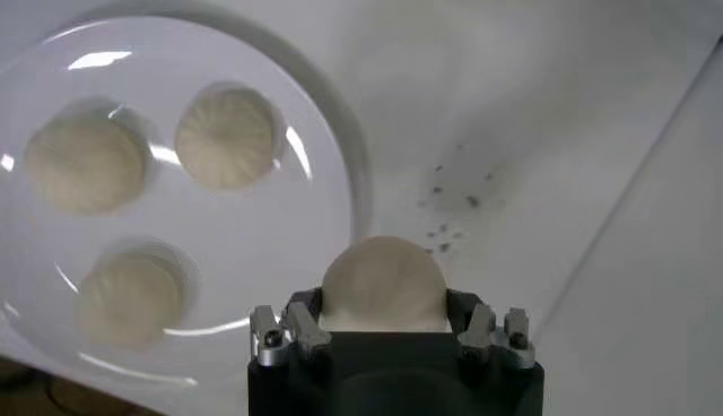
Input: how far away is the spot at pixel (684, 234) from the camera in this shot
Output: 38.8 cm
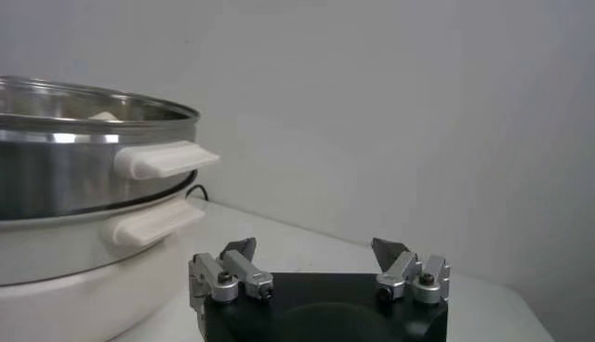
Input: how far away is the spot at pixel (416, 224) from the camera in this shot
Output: 55.2 cm
